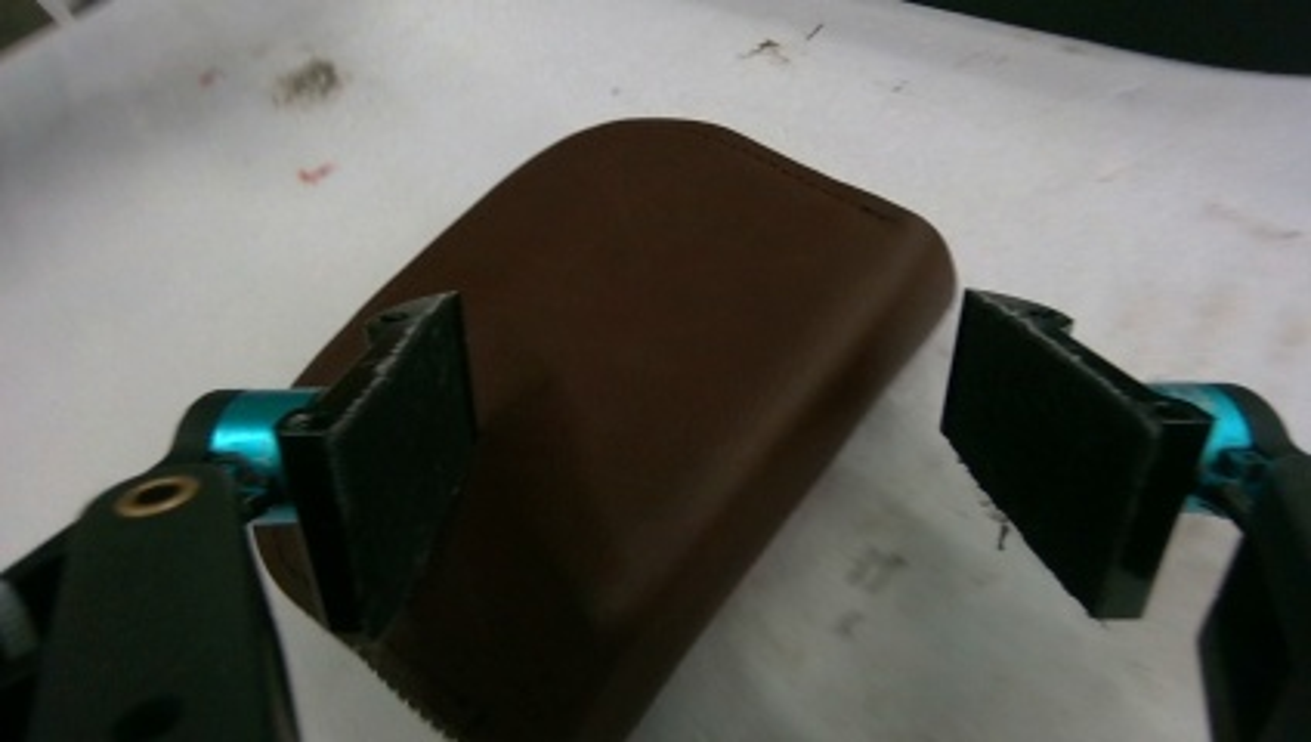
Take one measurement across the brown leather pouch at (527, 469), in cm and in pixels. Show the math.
Physical size ≈ 10.2 cm
Opposite edges: (377, 670), (766, 153)
Size in the image = √((766 − 377)² + (670 − 153)²) = 647 px
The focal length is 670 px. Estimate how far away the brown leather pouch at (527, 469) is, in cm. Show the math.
Depth = focal length × physical size ÷ size in the image = 670 × 10.2 ÷ 647 = 10.6 cm
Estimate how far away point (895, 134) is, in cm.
15.8
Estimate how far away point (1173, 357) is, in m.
0.114
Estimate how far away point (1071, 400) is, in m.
0.075
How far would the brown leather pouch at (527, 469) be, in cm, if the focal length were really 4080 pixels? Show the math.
Depth = focal length × physical size ÷ size in the image = 4080 × 10.2 ÷ 647 = 64.3 cm
